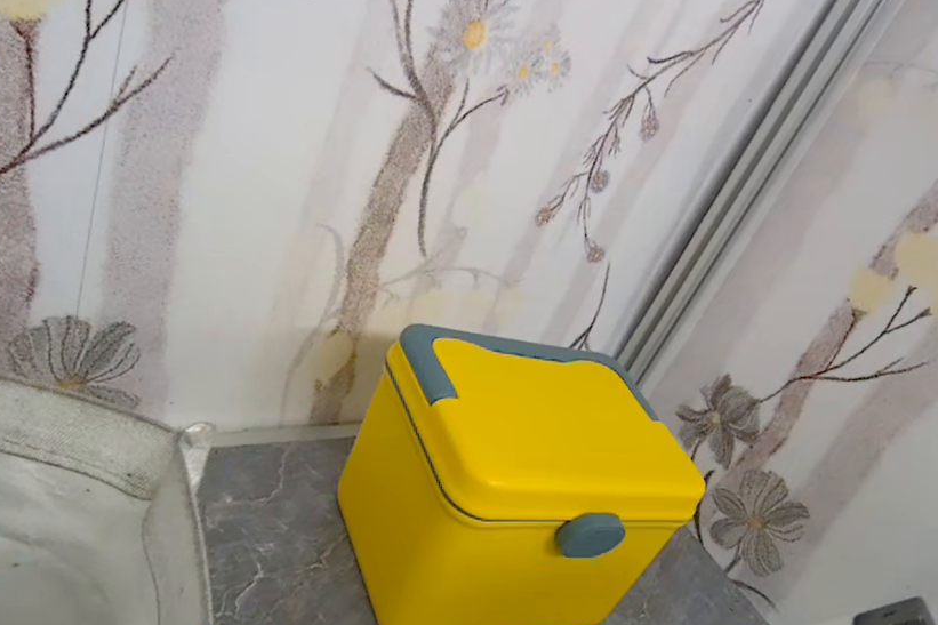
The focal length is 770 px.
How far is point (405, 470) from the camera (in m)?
0.487
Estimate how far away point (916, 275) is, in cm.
68.1
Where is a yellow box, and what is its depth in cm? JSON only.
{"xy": [516, 489], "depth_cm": 44.1}
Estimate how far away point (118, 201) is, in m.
0.465
